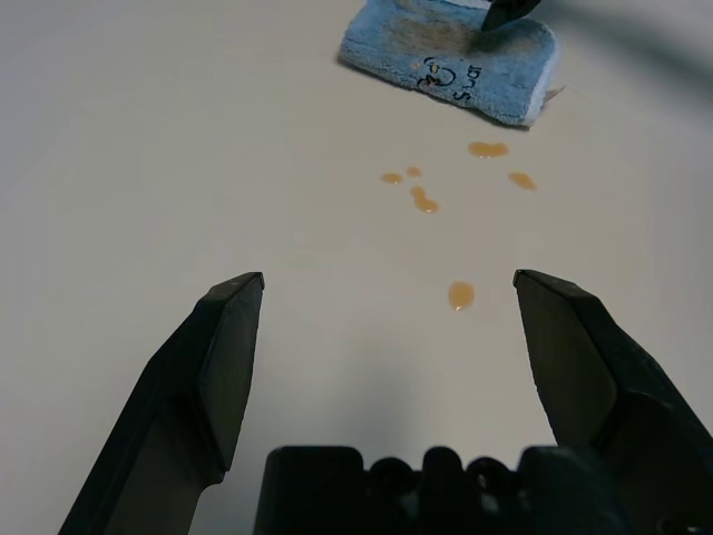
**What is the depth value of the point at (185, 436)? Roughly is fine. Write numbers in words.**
eight centimetres

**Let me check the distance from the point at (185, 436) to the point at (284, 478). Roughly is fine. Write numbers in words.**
three centimetres

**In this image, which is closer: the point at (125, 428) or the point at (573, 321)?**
the point at (125, 428)

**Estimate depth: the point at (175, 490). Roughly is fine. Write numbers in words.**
eight centimetres

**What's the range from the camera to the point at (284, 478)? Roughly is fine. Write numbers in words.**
six centimetres

